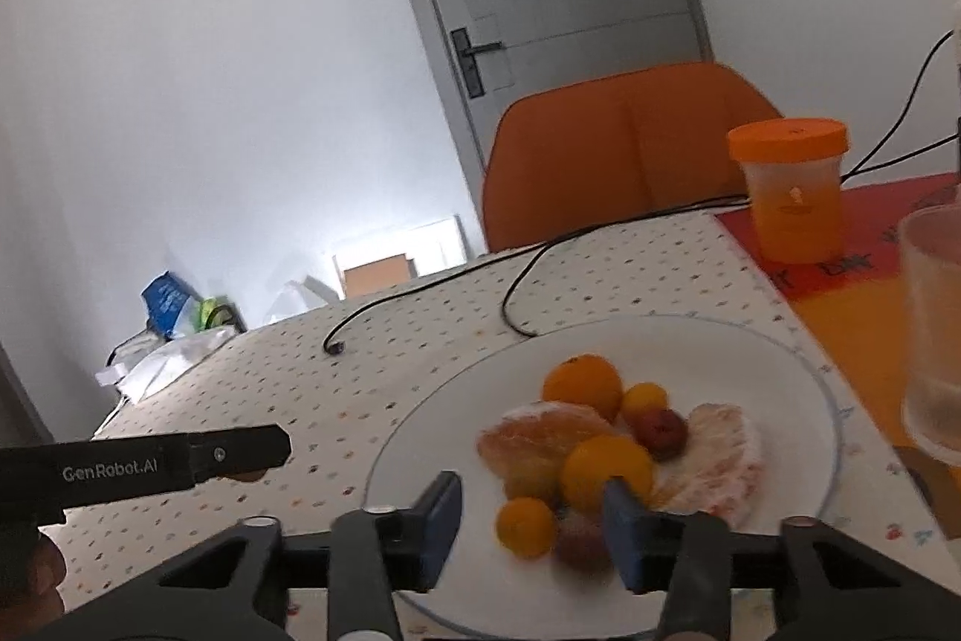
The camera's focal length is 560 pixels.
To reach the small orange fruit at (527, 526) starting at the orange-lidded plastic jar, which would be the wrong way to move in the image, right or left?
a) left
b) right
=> b
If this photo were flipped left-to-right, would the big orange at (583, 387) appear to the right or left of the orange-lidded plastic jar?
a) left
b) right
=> b
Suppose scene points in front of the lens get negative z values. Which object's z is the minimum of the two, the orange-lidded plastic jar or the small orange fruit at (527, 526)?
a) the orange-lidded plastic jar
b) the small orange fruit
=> a
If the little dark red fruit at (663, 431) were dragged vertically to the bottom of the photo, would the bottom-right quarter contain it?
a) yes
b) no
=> a
